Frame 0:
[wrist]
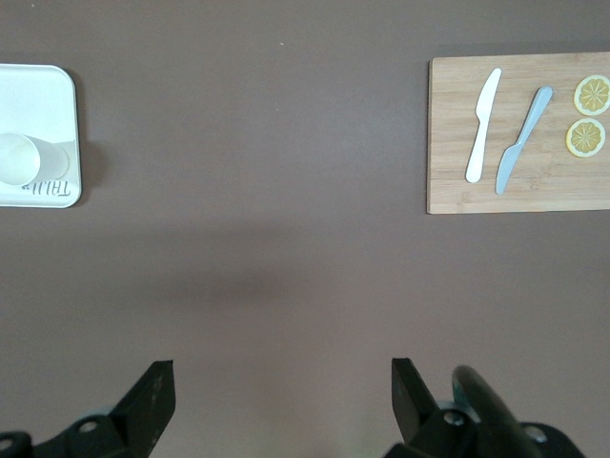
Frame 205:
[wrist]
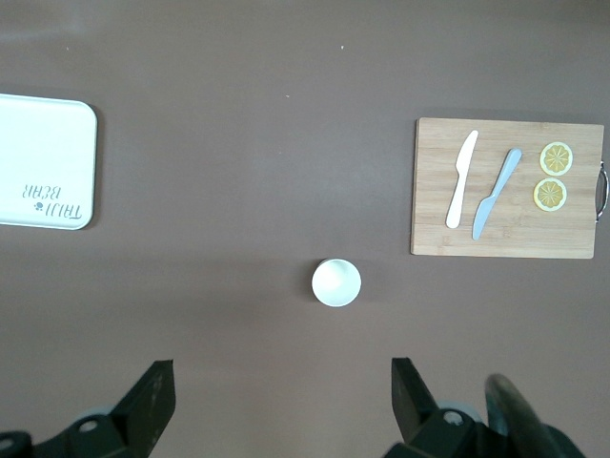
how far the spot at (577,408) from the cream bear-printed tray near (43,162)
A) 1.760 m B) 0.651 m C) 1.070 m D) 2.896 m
C
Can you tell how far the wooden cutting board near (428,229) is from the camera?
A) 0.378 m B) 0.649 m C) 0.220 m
B
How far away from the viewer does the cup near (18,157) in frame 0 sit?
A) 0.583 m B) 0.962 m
A
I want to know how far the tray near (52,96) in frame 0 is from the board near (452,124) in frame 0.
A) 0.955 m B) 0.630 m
B
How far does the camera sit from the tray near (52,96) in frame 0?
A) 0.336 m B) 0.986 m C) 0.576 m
C
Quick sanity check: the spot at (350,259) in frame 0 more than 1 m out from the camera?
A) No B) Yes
A
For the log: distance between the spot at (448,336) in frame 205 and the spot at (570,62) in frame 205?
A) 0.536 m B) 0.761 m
A
